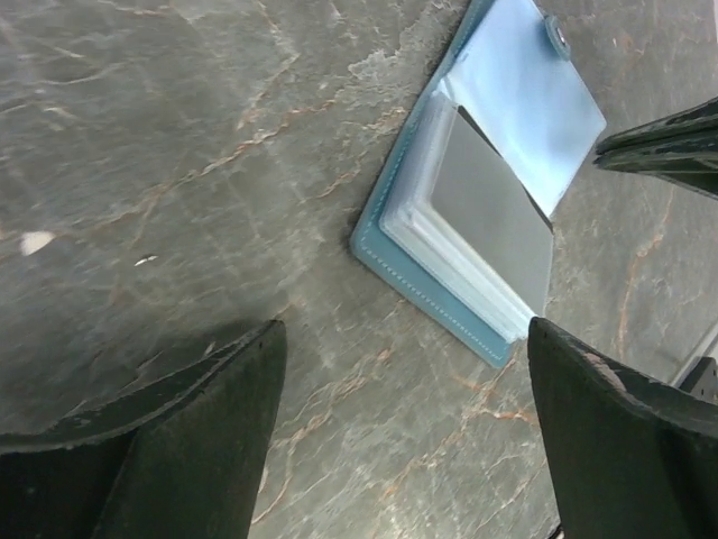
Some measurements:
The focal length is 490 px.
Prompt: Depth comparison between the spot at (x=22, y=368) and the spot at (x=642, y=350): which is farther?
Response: It's the spot at (x=642, y=350).

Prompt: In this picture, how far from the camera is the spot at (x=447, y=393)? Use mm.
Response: Roughly 205 mm.

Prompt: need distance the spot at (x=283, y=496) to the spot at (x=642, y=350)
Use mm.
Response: ~294 mm

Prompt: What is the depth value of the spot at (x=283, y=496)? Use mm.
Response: 157 mm or so.

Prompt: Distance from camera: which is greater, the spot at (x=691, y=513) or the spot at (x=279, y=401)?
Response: The spot at (x=279, y=401) is the farther one.

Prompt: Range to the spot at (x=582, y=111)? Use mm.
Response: It's 244 mm away.

